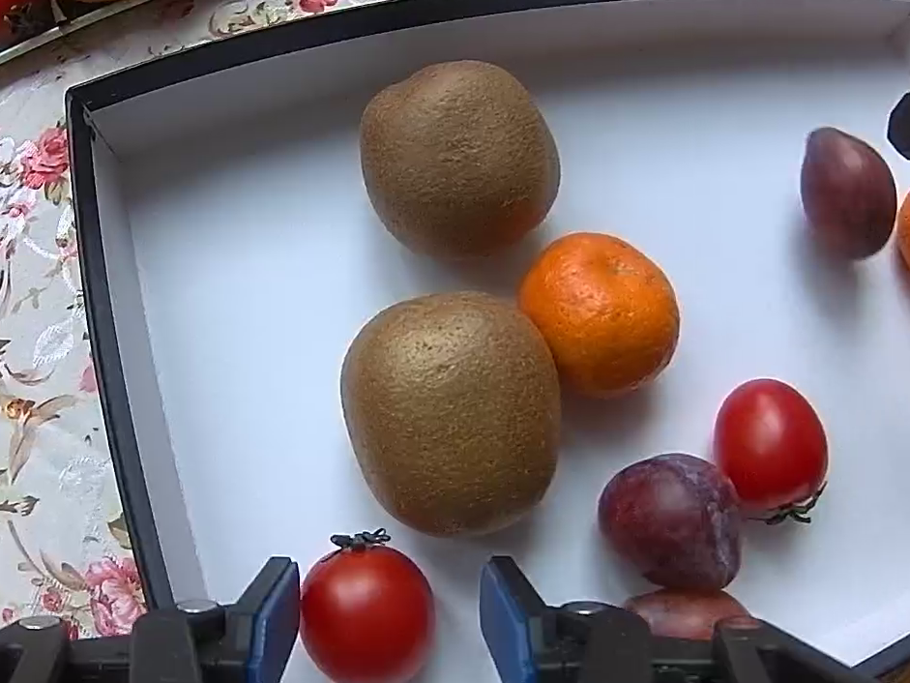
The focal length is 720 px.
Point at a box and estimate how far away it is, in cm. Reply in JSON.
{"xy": [213, 318], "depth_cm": 20.0}
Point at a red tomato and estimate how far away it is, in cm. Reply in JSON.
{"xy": [367, 618], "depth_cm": 15.8}
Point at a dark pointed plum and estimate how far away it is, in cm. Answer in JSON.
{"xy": [848, 193], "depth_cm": 17.5}
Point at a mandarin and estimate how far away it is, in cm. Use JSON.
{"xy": [600, 313], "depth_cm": 16.9}
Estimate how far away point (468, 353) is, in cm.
15.5
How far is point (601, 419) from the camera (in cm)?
19.6
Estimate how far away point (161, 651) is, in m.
0.087
